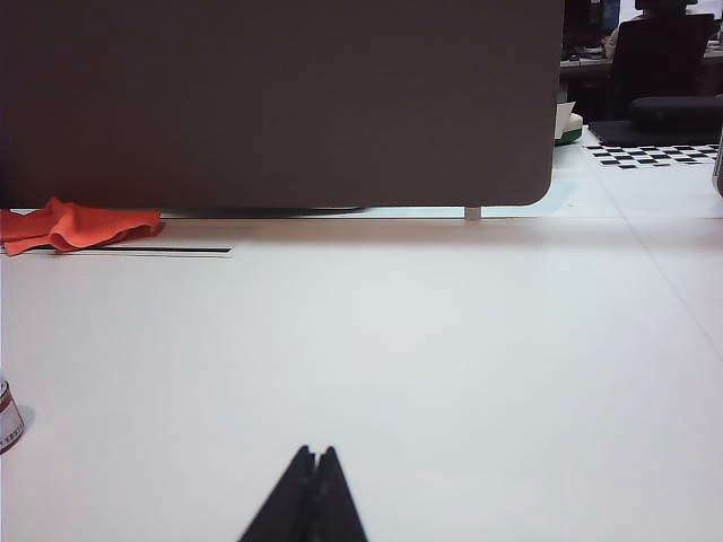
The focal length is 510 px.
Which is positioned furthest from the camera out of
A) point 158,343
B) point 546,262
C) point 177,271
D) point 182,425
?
point 177,271

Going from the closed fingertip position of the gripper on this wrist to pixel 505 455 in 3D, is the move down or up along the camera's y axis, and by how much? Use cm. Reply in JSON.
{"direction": "down", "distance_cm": 8.0}

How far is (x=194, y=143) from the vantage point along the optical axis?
2.465 feet

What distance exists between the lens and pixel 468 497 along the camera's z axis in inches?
11.75

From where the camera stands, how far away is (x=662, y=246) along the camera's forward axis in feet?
1.959

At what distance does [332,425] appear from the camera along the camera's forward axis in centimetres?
36.3

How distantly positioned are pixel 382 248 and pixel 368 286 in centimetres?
10.4

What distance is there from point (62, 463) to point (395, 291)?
12.72 inches

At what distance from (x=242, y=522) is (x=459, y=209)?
570mm

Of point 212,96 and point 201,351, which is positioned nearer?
point 201,351

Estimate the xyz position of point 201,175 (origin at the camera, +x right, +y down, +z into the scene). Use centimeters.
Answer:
(-25.0, -14.1, 77.5)

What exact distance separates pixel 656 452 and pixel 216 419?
295mm

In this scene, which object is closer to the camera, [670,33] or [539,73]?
[539,73]

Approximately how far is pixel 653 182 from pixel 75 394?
0.839m

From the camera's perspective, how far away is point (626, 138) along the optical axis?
1.084 meters

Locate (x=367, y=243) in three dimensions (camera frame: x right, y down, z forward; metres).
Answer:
(0.000, -0.034, 0.673)

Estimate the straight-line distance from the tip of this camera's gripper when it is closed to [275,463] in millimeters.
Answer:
259

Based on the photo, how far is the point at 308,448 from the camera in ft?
1.123

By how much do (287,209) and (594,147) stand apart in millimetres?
663

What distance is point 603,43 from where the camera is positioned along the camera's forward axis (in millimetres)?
3232

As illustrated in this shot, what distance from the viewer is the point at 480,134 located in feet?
2.181

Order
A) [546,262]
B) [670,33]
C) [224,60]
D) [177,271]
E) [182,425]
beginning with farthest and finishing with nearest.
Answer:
1. [670,33]
2. [224,60]
3. [177,271]
4. [546,262]
5. [182,425]

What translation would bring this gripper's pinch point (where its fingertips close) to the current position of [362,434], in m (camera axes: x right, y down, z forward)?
(0.005, 0.076, 0.256)

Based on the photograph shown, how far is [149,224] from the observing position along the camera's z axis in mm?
756

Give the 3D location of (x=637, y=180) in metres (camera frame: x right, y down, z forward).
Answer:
(0.437, -0.145, 0.838)

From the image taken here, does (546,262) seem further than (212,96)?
No

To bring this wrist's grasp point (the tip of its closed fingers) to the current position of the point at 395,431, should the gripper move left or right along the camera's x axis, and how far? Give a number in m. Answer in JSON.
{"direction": "right", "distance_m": 0.028}
